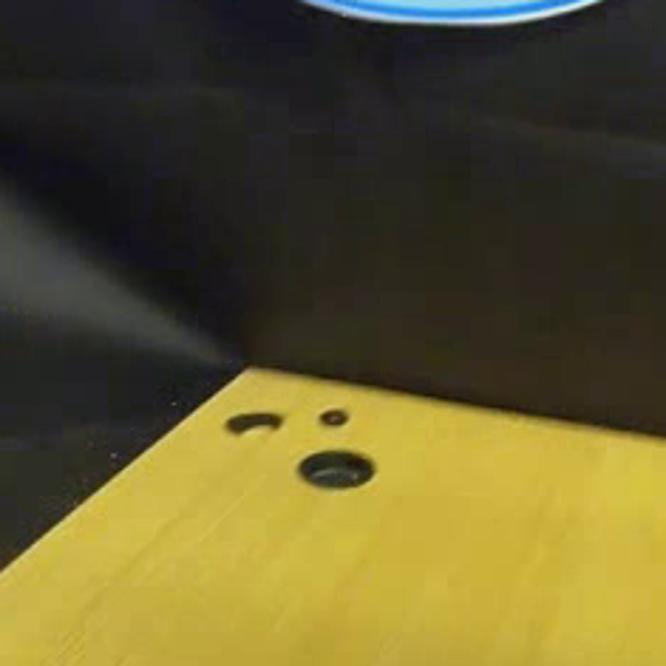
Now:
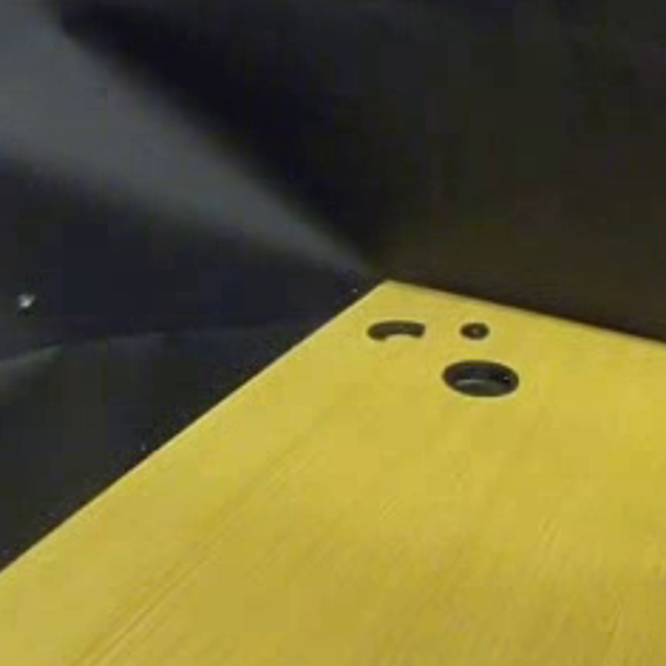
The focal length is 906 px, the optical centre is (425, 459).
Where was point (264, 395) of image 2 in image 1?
[118, 495]
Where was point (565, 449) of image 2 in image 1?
[428, 527]
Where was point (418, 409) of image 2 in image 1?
[277, 499]
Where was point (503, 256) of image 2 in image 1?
[358, 338]
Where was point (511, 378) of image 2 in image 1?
[368, 466]
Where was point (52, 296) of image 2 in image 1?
out of view
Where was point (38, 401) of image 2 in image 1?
out of view
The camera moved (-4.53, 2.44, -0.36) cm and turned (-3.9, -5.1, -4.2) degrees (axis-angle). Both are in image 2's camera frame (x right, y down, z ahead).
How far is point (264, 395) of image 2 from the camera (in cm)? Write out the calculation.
Same point in image 1: (118, 495)
Lens distortion: too large to triangulate
Depth by eye ≈ 62.2 cm
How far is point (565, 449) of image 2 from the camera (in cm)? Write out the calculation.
Same point in image 1: (428, 527)
Lens distortion: too large to triangulate
Depth by eye ≈ 58.6 cm
